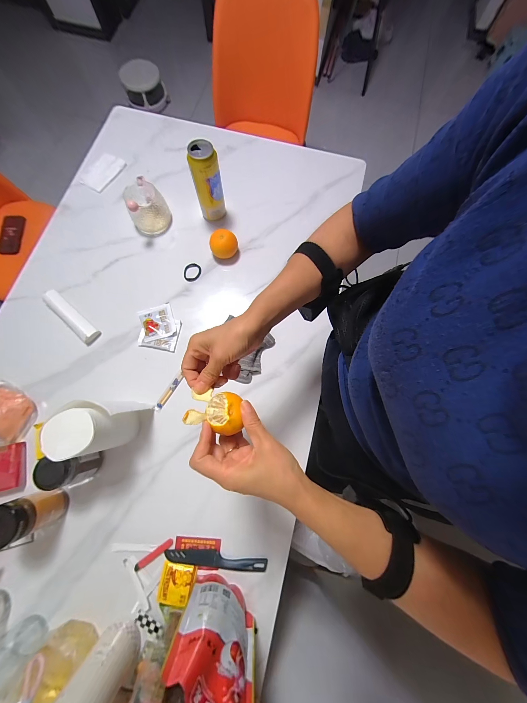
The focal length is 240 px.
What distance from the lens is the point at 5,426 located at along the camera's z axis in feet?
1.627

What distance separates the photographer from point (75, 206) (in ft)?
2.126

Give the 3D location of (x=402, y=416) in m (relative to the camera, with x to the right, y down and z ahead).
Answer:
(0.107, 0.050, 0.184)

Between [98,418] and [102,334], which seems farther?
[102,334]

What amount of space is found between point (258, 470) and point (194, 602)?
35.3 centimetres

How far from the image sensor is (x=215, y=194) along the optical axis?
0.581 meters

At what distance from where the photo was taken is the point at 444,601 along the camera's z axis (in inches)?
7.92

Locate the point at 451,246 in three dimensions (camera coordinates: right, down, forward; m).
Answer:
(0.122, -0.068, 0.155)

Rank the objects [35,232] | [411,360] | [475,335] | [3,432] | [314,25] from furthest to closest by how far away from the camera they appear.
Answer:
[314,25], [35,232], [3,432], [411,360], [475,335]

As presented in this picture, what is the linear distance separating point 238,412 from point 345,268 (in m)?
0.236

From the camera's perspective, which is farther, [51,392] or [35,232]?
[35,232]

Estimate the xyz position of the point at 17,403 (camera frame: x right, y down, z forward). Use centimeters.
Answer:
(-52.1, 11.1, 50.8)

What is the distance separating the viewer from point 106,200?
2.221ft

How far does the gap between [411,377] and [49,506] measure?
64.0 cm

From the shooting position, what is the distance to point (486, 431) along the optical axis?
0.146 meters

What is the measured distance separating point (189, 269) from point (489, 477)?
0.638 meters

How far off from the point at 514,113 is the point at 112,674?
0.767m

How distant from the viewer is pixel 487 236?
142 mm

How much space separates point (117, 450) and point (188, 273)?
43.8 cm

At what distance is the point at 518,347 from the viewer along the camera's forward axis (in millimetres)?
137

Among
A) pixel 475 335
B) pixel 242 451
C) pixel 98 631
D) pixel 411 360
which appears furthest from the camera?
pixel 98 631

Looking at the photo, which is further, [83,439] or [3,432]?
[3,432]

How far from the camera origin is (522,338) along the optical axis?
5.33 inches
